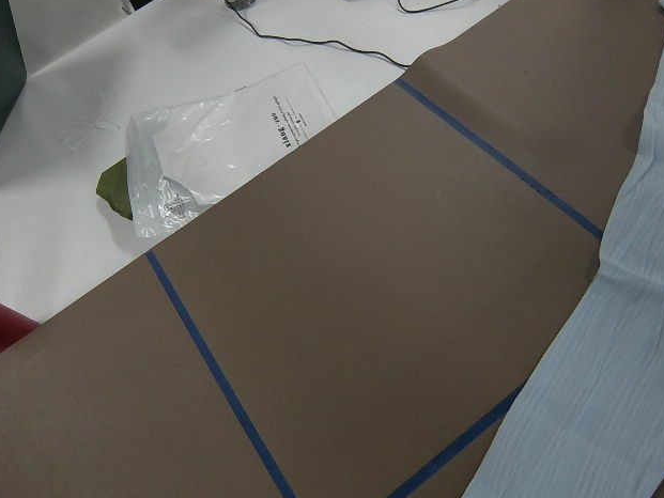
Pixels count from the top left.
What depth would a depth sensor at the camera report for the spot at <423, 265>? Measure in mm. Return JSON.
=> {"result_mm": 539}
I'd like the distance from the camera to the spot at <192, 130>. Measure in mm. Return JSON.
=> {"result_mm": 857}
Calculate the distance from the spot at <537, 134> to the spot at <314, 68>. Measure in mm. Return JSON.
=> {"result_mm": 442}
